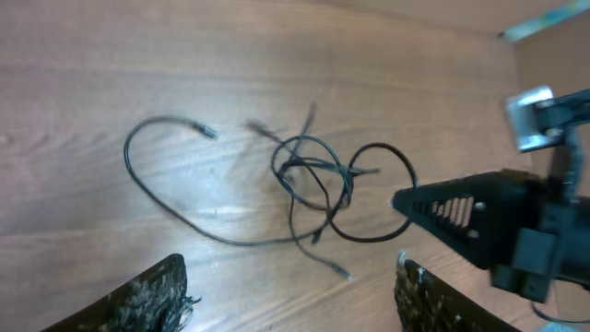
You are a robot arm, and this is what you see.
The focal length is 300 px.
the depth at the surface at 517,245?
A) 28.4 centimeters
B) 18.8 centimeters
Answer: B
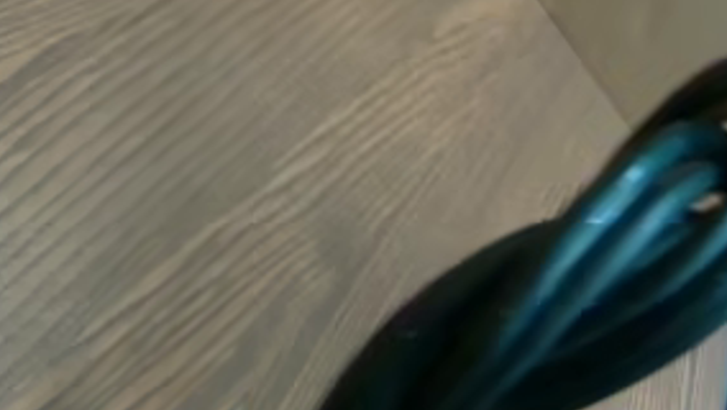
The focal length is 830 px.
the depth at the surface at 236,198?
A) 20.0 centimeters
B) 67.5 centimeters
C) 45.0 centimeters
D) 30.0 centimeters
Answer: C
